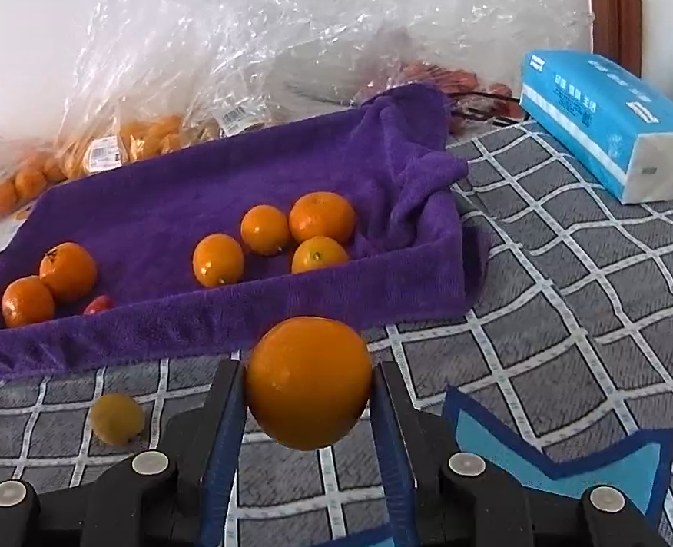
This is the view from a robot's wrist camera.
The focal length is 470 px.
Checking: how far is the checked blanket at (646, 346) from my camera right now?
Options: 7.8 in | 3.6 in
7.8 in
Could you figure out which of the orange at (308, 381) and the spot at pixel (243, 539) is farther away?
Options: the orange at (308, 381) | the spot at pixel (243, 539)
the spot at pixel (243, 539)
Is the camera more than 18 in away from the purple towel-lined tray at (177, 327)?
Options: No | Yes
No
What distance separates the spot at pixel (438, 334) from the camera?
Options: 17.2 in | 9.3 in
9.3 in
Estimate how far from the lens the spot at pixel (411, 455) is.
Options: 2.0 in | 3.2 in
3.2 in
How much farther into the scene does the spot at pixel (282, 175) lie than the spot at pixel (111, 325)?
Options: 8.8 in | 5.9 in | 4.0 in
5.9 in
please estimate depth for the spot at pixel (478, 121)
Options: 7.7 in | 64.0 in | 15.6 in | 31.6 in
15.6 in
